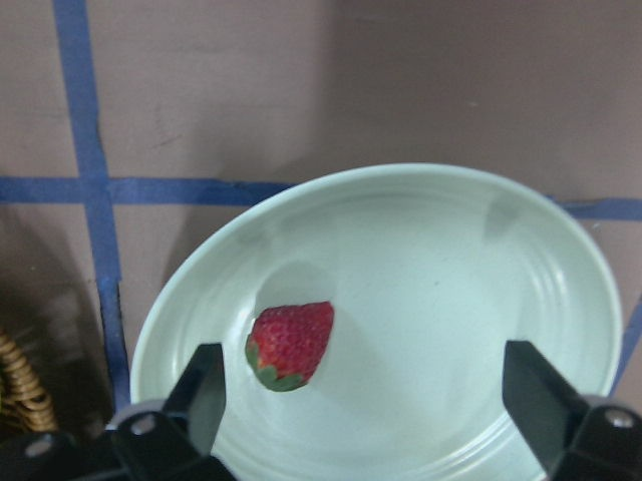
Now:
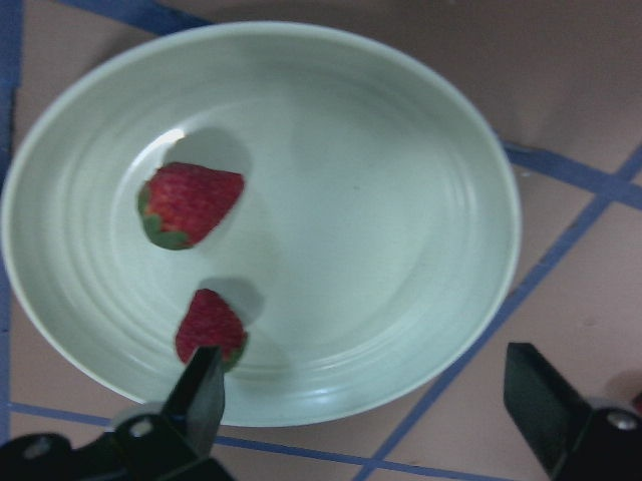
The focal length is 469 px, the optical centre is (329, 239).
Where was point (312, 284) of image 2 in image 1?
[417, 383]
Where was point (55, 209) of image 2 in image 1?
[171, 378]
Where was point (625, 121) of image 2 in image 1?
out of view
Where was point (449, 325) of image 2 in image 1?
hidden
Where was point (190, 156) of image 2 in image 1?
[279, 298]
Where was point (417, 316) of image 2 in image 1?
hidden
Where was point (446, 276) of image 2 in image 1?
[551, 342]
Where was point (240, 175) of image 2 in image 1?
[327, 303]
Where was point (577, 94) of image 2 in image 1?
[622, 137]
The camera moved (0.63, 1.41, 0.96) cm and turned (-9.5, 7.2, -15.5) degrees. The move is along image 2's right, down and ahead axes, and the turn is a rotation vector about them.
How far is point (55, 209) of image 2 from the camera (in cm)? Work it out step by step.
In image 1: (171, 378)
Lens distortion: small
Without the rotation = (171, 378) rotated by (9.5, -7.2, 15.5) degrees = (86, 247)
Disparity in y = 247 - 209 = 38 px
Pixels from centre = 247 - 239 = 8 px
Depth = (focal length · move down - pixels from centre · move ahead) / disparity = (469 · 1.41 - 8 · 0.96) / 38 = (661.29 - 7.68) / 38 = 653.61 / 38 = 17.2 cm
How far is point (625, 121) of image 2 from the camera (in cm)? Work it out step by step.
In image 1: out of view, so can't triangulate
Depth by eye ≈ 18.1 cm
